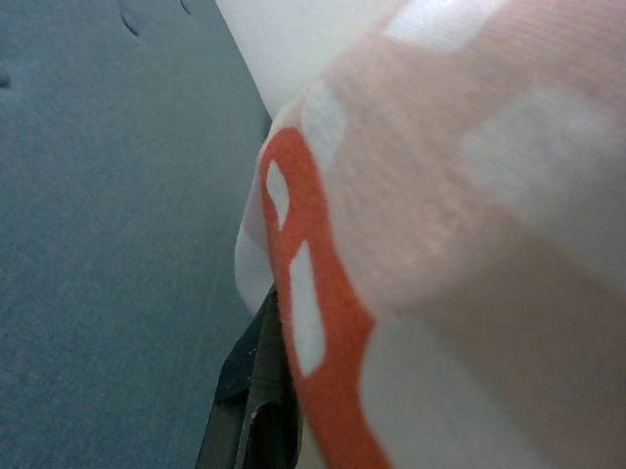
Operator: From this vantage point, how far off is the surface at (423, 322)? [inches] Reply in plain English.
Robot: The surface at (423, 322) appears at a camera distance of 2.8 in.
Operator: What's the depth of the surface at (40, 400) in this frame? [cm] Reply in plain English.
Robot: The surface at (40, 400) sits 19.2 cm from the camera.
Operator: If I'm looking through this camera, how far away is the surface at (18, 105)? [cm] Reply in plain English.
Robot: From the lens, the surface at (18, 105) is about 24.6 cm away.
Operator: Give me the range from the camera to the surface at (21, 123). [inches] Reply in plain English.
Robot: The depth of the surface at (21, 123) is 9.5 in.
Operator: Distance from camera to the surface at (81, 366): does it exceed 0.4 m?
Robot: no
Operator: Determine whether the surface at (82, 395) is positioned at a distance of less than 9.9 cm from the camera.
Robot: no
